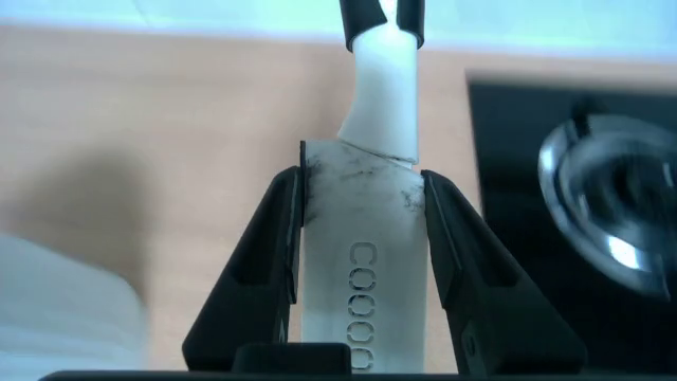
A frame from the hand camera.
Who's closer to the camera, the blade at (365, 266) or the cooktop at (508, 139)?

blade

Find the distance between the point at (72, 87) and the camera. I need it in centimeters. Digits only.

53.0

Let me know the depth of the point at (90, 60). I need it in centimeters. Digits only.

56.2

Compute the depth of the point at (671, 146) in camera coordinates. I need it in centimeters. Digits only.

42.8

